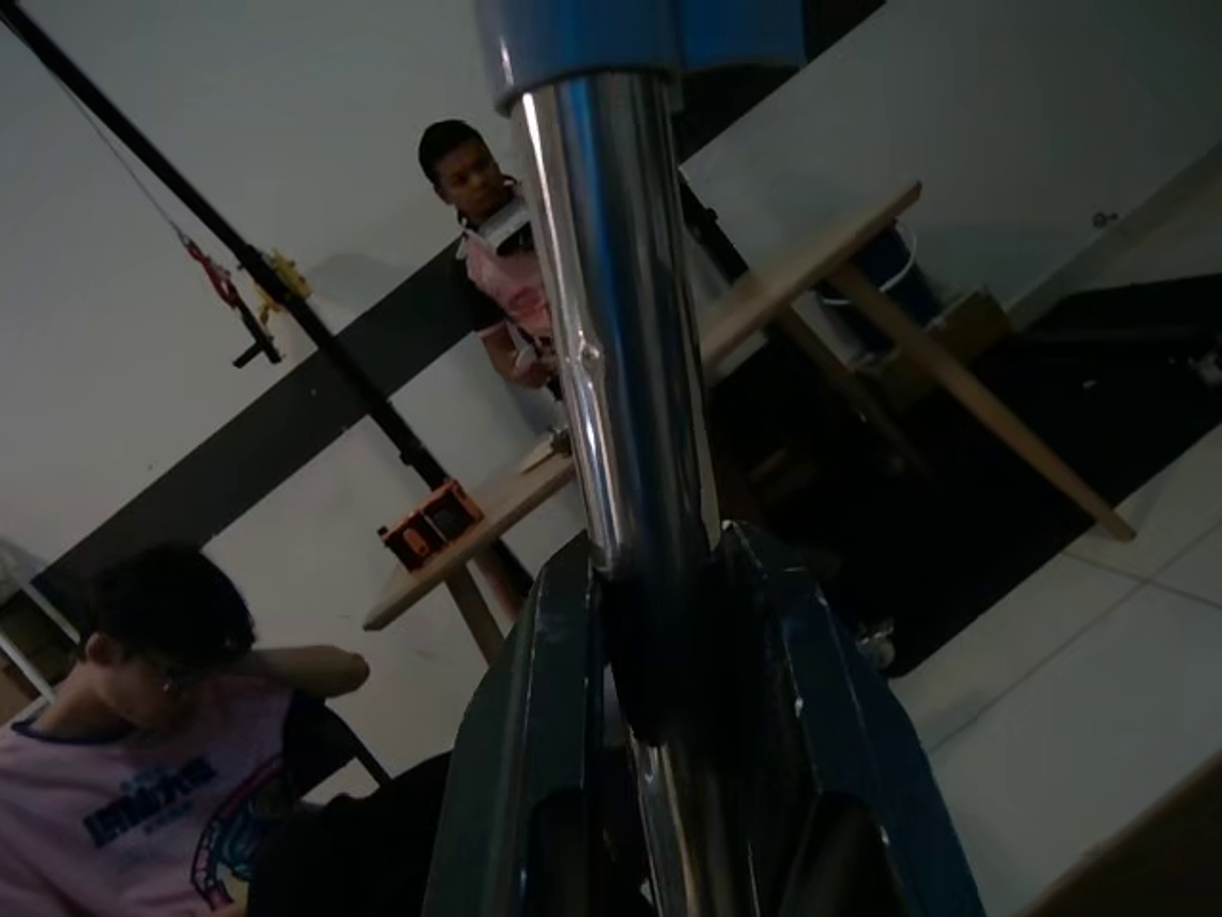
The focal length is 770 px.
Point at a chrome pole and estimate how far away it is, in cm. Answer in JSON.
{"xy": [596, 132], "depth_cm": 8.1}
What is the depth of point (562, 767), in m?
0.066
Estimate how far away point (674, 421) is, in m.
0.088
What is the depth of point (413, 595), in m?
1.127
